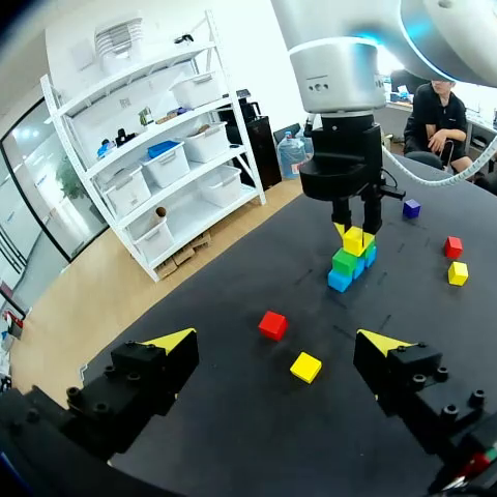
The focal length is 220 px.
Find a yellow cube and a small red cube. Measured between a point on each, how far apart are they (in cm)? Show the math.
Yellow cube: at (304, 368), depth ≈ 25.1 cm
Small red cube: at (272, 325), depth ≈ 30.4 cm
Difference across the image ≈ 6.0 cm
Depth difference = 30.4 − 25.1 = 5.3 cm
Distance = √(difference across the image² + depth difference²) = √(6.0² + 5.3²) = 8.0 cm
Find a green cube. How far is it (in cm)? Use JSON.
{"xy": [344, 263], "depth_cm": 31.9}
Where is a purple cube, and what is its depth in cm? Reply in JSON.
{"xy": [411, 206], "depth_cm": 41.8}
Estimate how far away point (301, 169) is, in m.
0.221
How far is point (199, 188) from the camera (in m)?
1.782
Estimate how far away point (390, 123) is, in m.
2.205
